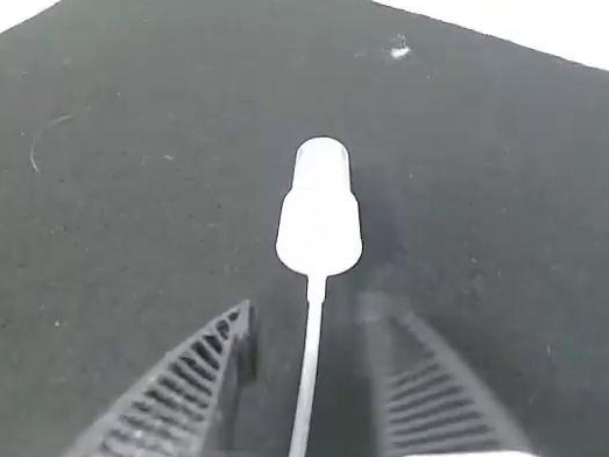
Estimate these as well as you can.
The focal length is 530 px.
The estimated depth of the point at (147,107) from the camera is 20.4 centimetres.
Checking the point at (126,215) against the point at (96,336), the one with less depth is the point at (96,336).
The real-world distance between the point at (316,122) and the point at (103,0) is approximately 13.3 centimetres.
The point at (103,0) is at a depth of 25.0 centimetres.
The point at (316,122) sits 19.2 centimetres from the camera.
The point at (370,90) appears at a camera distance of 19.9 centimetres.
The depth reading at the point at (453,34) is 21.3 centimetres.
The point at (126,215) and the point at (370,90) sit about 9.9 centimetres from each other.
